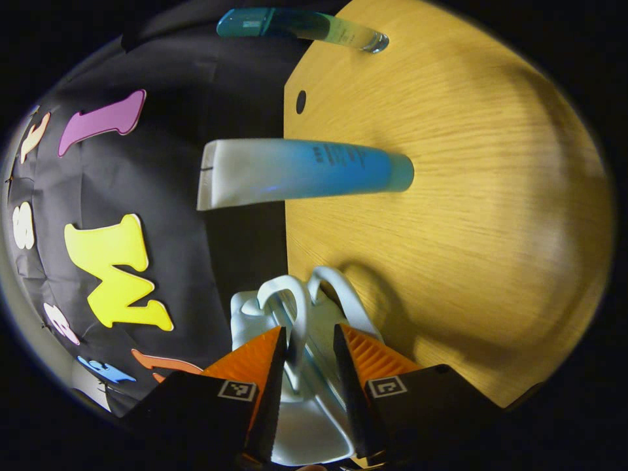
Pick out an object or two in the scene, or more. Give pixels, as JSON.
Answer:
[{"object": "pale suitcase", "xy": [313, 366]}, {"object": "wooden tabletop", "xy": [470, 216]}, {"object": "blue-and-white tube", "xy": [303, 173]}, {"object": "teal-and-clear tube", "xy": [303, 27]}]

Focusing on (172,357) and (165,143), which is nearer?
(165,143)

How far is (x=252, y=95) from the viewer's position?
0.38 metres

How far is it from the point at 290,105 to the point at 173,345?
2.475 feet

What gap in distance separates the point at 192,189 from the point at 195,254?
0.515ft

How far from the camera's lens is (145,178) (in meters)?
0.32

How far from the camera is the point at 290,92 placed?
14.53 inches

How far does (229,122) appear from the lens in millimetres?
379

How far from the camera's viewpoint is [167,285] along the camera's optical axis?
38.2 cm

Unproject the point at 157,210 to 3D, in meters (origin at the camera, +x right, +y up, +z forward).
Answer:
(-0.330, 0.062, 0.349)

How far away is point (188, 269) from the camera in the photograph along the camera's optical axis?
39.6 centimetres

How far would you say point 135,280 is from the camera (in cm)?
34.6

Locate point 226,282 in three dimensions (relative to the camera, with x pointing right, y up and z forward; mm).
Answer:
(-200, -121, 436)

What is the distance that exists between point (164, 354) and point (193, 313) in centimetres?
23.9

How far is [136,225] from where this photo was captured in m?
0.33

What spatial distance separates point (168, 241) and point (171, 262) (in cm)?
5.3

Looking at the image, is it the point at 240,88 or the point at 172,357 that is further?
the point at 172,357
